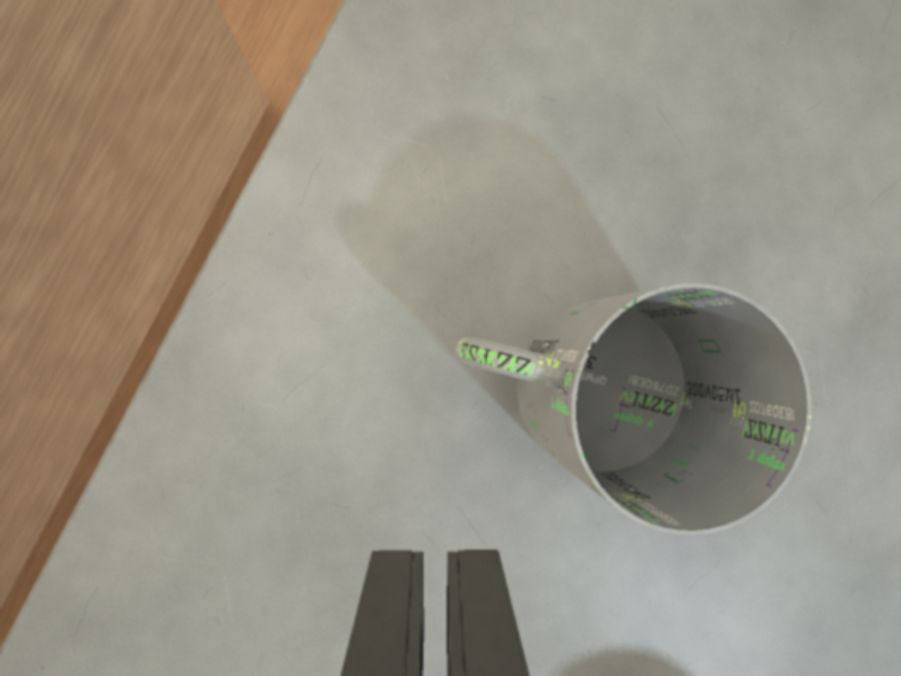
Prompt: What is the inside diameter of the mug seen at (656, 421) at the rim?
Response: ~3.1 inches

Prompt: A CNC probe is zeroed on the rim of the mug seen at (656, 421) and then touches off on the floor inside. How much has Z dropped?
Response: ~3.1 inches

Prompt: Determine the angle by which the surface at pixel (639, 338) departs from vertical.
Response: ~90 degrees

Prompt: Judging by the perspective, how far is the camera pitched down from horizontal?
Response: ~84 degrees

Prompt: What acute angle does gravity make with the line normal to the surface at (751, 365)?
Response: ~90 degrees

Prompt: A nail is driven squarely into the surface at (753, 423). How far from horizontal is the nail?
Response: ~0 degrees

